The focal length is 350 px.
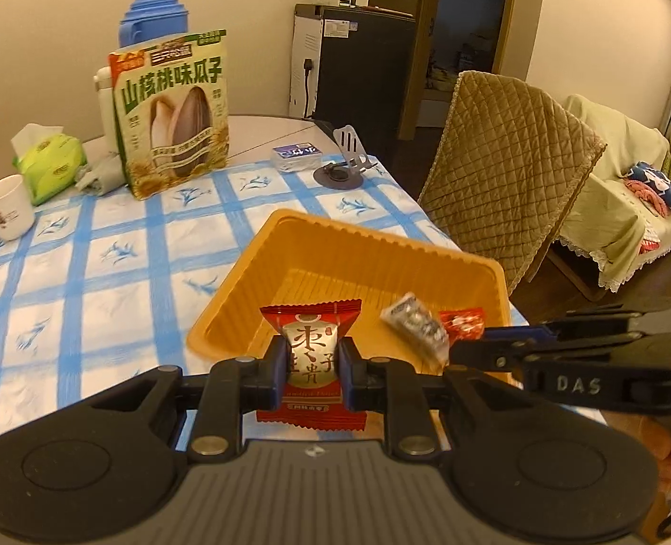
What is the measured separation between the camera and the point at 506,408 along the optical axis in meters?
0.08

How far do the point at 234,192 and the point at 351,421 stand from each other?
467 mm

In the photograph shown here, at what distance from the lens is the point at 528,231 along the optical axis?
2.483 feet

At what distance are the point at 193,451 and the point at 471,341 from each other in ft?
0.55

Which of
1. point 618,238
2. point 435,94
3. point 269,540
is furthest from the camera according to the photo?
point 435,94

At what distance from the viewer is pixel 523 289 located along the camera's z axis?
157.2 centimetres

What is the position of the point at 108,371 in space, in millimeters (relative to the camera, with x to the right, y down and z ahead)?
(-220, 100, 287)

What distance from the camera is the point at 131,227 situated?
44.8 cm

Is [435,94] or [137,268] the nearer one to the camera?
[137,268]

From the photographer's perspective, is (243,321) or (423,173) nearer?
(243,321)

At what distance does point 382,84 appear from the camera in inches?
37.32

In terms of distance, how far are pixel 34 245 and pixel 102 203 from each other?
5.39 inches

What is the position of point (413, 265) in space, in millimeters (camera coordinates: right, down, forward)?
(88, -7, 394)

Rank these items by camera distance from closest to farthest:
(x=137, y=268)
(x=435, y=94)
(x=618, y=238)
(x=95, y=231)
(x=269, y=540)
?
(x=269, y=540), (x=137, y=268), (x=95, y=231), (x=618, y=238), (x=435, y=94)

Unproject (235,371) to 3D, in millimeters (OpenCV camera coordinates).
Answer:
(-27, 28, 93)

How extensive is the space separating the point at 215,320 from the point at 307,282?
5.89 inches

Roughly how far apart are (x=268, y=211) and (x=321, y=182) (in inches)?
4.99

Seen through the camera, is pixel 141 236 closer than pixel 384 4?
Yes

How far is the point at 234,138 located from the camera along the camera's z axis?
0.69 meters

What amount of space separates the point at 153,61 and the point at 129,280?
11.90 inches

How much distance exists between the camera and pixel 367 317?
1.260 ft

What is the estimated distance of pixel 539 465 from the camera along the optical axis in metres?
0.05

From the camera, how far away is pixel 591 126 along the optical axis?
4.737 ft
